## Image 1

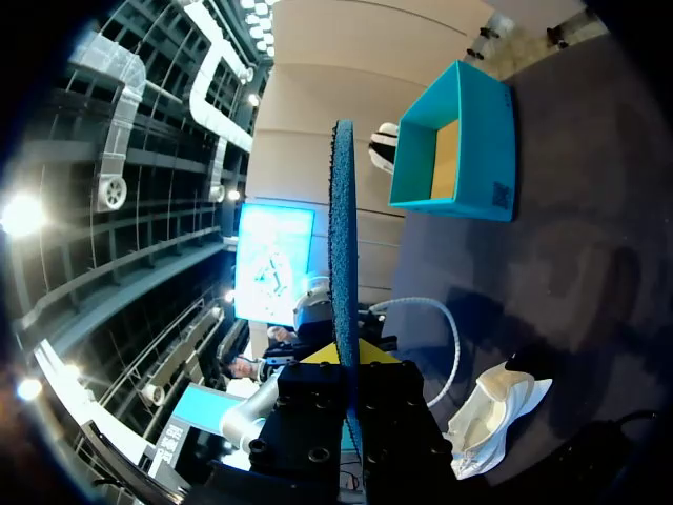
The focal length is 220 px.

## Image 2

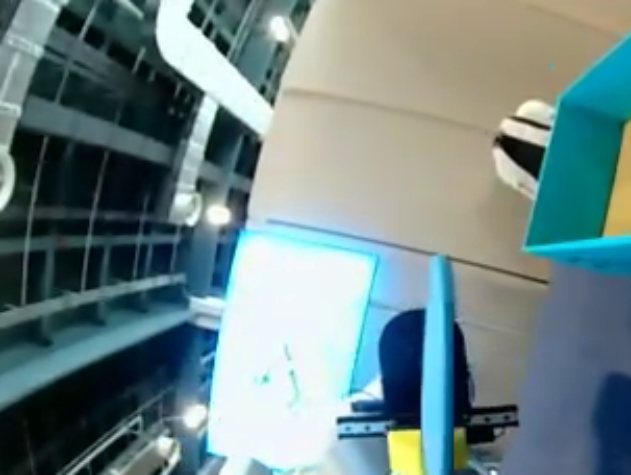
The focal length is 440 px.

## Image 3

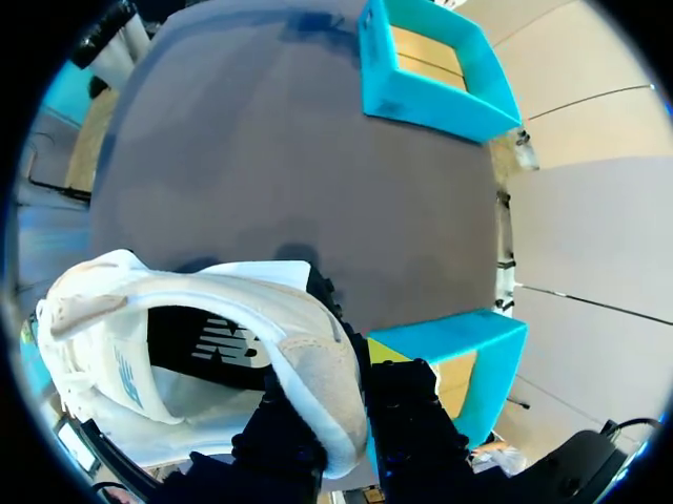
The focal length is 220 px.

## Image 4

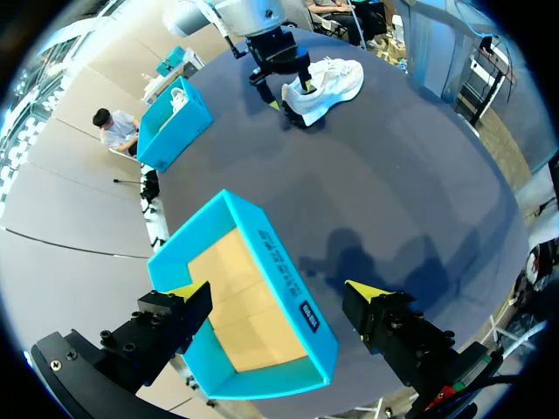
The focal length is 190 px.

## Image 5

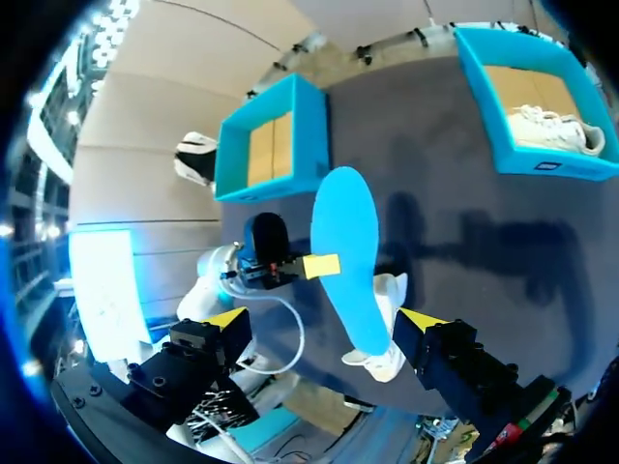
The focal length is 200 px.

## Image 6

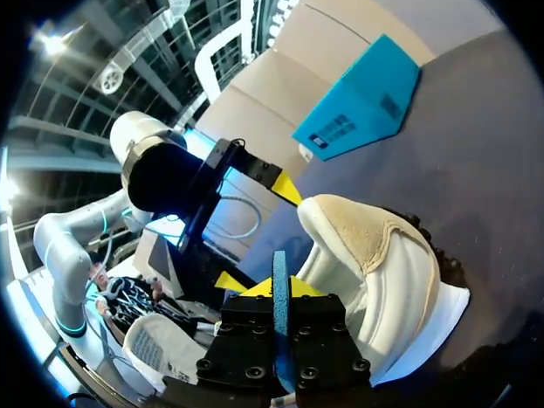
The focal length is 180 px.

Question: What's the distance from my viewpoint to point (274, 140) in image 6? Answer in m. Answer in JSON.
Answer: {"result_m": 1.92}

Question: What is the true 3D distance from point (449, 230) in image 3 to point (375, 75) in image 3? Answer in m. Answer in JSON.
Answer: {"result_m": 0.32}

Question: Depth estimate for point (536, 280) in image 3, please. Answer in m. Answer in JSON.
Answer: {"result_m": 1.15}

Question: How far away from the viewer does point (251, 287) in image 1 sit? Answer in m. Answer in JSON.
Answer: {"result_m": 1.80}

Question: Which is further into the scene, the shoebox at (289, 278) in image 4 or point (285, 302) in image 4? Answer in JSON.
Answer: {"result": "shoebox at (289, 278) in image 4"}

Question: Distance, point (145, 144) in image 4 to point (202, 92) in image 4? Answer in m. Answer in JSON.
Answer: {"result_m": 0.37}

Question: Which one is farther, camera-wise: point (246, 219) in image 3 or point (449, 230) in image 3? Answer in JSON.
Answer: {"result": "point (449, 230) in image 3"}

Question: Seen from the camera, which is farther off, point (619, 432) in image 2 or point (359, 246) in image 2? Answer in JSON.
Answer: {"result": "point (359, 246) in image 2"}

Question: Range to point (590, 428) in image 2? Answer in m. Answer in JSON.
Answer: {"result_m": 0.51}

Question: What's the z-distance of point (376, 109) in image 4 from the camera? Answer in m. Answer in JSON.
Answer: {"result_m": 0.38}

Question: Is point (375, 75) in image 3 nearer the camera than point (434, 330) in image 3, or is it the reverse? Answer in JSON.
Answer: {"result": "point (375, 75) in image 3"}

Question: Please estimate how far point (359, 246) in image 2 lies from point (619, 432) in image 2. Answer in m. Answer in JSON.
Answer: {"result_m": 1.67}

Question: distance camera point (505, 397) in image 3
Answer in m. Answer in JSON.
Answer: {"result_m": 0.34}

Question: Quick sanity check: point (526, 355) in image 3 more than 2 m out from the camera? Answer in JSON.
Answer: {"result": false}

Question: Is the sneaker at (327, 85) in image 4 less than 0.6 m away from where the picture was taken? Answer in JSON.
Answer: {"result": true}

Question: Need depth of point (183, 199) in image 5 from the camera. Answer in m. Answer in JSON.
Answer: {"result_m": 1.59}

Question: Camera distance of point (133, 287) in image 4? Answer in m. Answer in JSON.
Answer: {"result_m": 1.08}

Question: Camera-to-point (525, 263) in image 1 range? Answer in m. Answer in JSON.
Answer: {"result_m": 0.29}

